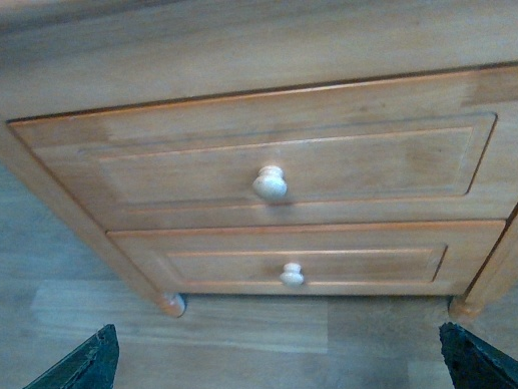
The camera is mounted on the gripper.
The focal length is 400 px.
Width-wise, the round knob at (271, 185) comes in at 2.2 cm.
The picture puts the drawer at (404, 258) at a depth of 38.7 cm.
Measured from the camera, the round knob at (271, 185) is 28.6 cm away.
